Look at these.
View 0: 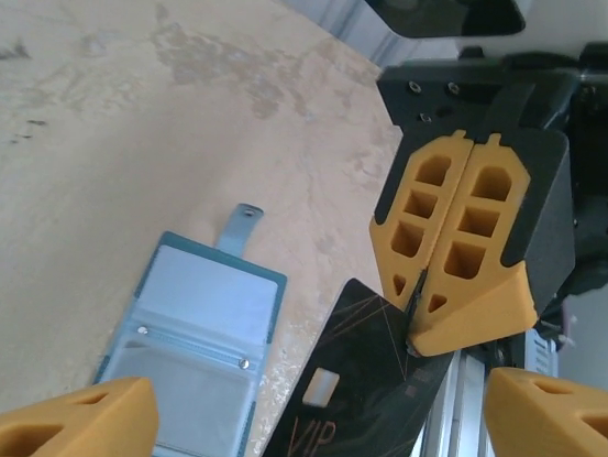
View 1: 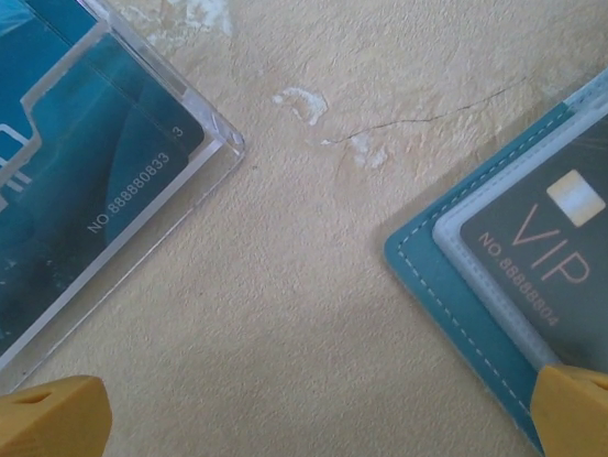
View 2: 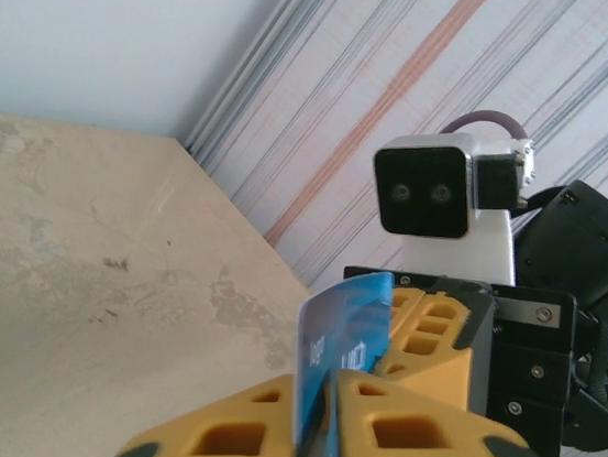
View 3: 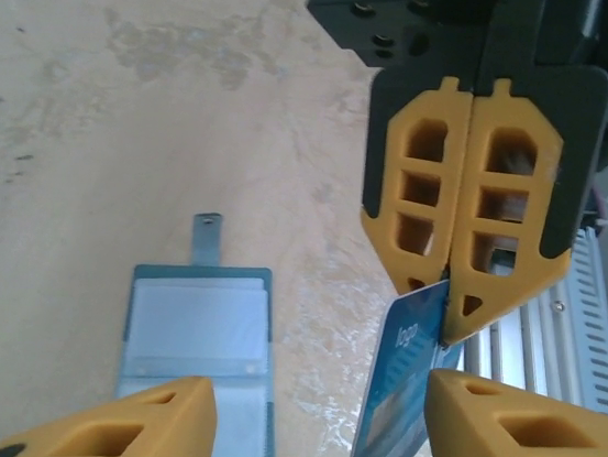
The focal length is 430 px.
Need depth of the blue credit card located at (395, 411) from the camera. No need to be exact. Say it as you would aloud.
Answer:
four inches
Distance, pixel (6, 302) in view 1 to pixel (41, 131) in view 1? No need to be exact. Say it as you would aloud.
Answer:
two inches
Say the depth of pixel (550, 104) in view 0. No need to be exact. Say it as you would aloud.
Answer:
five inches
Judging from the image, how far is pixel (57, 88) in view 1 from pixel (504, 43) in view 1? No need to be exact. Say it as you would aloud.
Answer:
four inches
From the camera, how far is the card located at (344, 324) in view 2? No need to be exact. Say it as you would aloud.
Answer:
four inches
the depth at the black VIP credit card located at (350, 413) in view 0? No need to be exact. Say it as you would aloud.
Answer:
four inches
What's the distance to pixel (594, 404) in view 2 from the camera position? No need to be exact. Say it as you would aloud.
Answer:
nine inches
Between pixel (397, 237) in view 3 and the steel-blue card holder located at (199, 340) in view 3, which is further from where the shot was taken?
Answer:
the steel-blue card holder located at (199, 340) in view 3
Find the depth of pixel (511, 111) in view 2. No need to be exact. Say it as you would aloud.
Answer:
twenty-six inches
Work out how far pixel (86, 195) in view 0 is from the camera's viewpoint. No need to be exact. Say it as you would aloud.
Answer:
thirteen inches
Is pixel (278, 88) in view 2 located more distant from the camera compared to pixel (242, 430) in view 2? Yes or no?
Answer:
yes
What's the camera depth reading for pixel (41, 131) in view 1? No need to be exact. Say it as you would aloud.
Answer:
four inches
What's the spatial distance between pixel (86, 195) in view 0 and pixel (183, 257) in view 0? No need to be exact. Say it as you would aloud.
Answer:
three inches
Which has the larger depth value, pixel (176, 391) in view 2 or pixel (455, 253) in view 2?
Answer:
pixel (176, 391) in view 2
